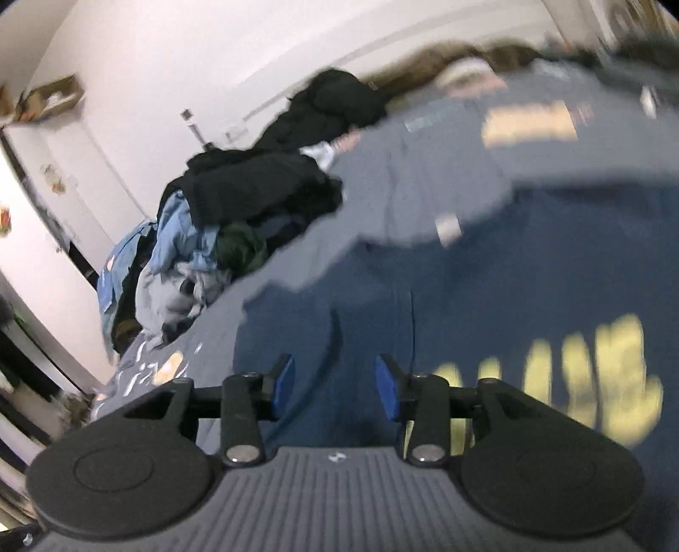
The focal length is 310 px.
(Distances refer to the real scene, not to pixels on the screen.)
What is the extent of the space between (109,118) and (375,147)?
2.100 meters

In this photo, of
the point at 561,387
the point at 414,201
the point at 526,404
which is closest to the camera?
the point at 526,404

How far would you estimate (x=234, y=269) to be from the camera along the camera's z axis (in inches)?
21.86

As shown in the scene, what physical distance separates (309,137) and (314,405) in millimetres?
1076

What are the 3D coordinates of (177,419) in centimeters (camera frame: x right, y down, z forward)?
(-3.8, 3.2, 6.5)

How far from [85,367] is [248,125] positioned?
5.606 feet

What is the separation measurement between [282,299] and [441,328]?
0.171m

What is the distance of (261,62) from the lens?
51.82 inches

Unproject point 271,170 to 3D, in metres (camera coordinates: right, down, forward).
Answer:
(-0.116, -0.212, 0.547)

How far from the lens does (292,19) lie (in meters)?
1.138

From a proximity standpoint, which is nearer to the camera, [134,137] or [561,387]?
[561,387]

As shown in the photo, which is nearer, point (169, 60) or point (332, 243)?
point (332, 243)

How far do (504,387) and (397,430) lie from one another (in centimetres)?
12.2

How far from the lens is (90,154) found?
5.013ft

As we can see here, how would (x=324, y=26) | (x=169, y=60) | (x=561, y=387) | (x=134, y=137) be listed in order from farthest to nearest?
1. (x=134, y=137)
2. (x=169, y=60)
3. (x=324, y=26)
4. (x=561, y=387)

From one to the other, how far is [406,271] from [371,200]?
0.248 meters

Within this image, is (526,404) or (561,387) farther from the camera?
(561,387)

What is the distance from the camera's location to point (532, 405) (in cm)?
6.8

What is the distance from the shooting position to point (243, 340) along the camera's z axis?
301 millimetres

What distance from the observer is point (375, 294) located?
297mm

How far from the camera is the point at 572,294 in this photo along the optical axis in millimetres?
198

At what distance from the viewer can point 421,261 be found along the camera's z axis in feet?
1.039

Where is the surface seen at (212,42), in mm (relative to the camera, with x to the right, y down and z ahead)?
(-681, -1354, 1272)
